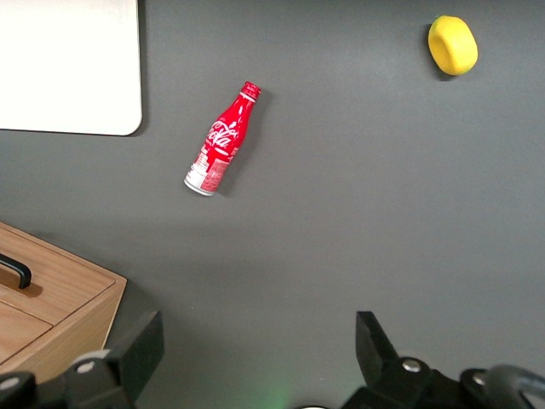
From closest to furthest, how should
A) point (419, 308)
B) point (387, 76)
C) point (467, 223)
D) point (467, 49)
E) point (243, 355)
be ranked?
1. point (467, 49)
2. point (387, 76)
3. point (467, 223)
4. point (419, 308)
5. point (243, 355)

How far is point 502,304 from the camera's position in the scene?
0.572 metres

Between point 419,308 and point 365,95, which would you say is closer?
point 365,95

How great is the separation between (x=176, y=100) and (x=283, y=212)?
0.846 ft

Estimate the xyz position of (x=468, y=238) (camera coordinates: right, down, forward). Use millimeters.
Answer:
(326, 56, 552)

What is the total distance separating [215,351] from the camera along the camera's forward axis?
0.632 m

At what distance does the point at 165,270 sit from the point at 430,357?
51.6 cm

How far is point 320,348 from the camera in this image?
615 mm

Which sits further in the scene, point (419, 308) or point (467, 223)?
point (419, 308)

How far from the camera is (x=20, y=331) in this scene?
1.383 ft

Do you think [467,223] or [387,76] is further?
[467,223]

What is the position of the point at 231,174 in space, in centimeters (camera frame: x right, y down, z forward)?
(-7.7, -5.2, 55.9)

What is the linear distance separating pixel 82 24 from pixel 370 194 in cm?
54.4

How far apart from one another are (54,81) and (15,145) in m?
0.139

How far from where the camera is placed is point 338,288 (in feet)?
1.925

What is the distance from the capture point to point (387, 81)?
0.510 meters

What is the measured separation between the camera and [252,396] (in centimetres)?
64.7

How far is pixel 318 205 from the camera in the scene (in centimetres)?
55.8

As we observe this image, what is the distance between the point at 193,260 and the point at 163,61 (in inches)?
13.44

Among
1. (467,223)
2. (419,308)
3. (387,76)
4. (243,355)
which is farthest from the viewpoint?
(243,355)

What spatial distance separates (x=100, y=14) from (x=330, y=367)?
73.1 centimetres

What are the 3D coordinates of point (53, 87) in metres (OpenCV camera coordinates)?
(-0.376, -0.198, 0.547)

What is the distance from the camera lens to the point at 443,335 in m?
0.592
